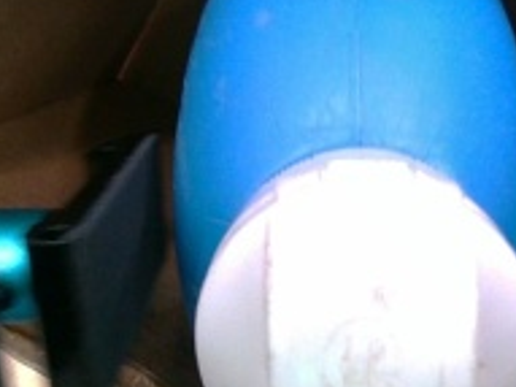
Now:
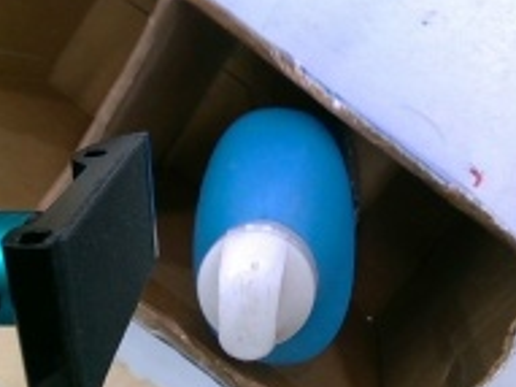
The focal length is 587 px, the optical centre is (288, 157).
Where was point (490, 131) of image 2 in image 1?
out of view
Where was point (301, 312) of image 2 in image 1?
out of view
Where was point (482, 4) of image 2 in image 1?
out of view
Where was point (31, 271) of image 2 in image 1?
on the gripper
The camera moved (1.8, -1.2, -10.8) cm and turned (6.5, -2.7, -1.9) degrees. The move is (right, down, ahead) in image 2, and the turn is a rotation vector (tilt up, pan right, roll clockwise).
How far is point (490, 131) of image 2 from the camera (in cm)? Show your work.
Same point in image 1: out of view, so can't triangulate
Estimated depth ~ 33.7 cm
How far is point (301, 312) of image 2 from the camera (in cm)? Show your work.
Same point in image 1: out of view, so can't triangulate
Estimated depth ~ 15.6 cm
